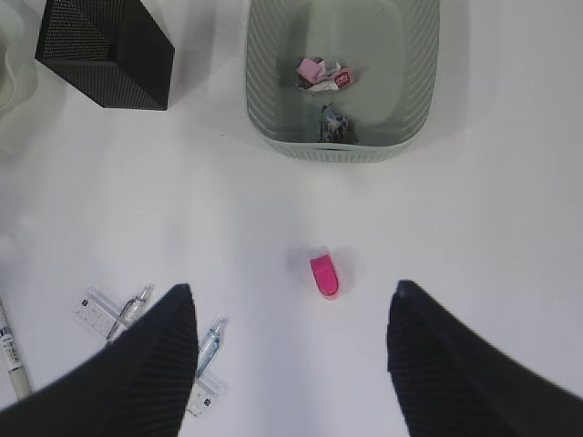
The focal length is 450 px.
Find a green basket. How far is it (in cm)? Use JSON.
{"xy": [265, 109], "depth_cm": 42.7}
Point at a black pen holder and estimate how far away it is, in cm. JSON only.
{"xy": [105, 50], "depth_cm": 47.2}
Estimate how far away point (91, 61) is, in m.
0.37
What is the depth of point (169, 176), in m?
0.46
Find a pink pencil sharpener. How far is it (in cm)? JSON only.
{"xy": [325, 276], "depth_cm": 38.8}
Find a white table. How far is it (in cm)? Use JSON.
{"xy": [510, 228], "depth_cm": 40.9}
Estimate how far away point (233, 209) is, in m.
0.44
